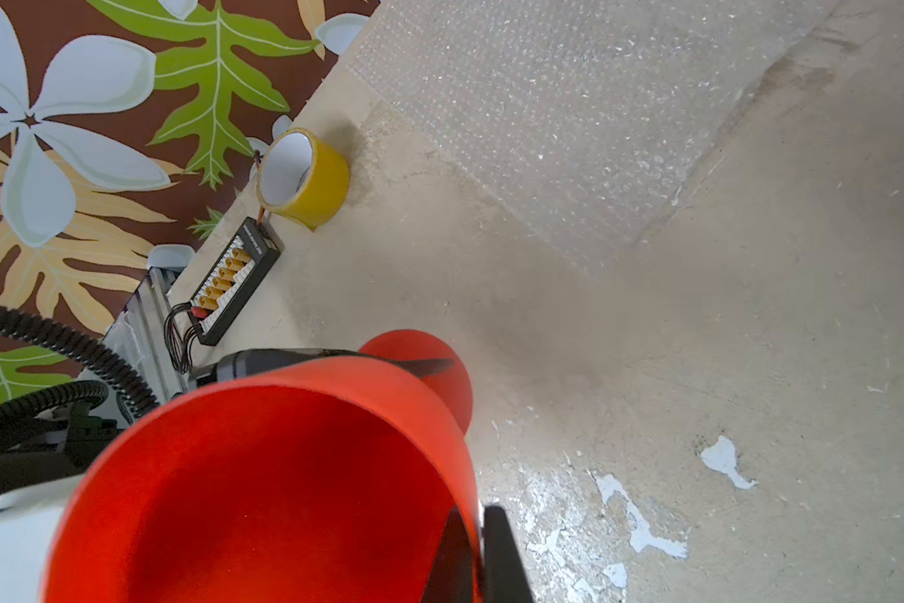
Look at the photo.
[request] Looking at the yellowish tape roll at (x=314, y=178), how wide is it (metres)?
[reply] It's about 0.104 m across.
[request] What's the z-distance of the yellowish tape roll at (x=314, y=178) from the camera (metres)?
[reply] About 0.440 m from the camera.
